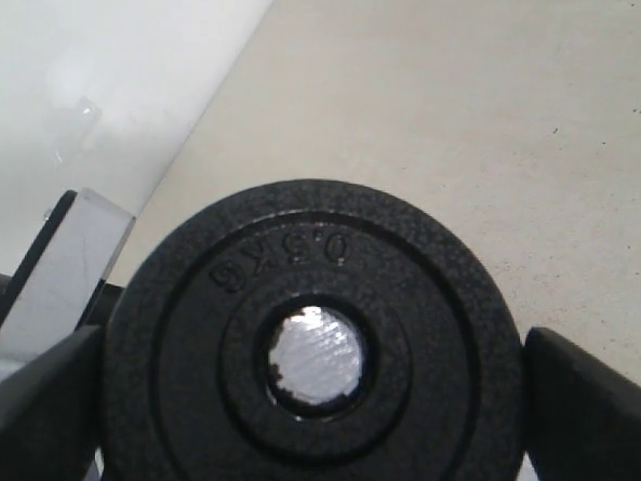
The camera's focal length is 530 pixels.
Which of these two is further from the camera: the surface at <93, 369>, the surface at <494, 21>? Reply in plain English. The surface at <494, 21> lies farther out.
Tell me the distance between the camera and the surface at <466, 280>. A rough figure will do. Reply in plain English. Looks like 10 cm.
So is the surface at <510, 75> further from the camera than 20 cm, would you say? yes
am i right that the surface at <238, 244> is further from camera than the surface at <624, 315> no
how far the surface at <624, 315> from the surface at <93, 369>
A rough figure will do. Reply in plain English. The distance is about 31 cm.
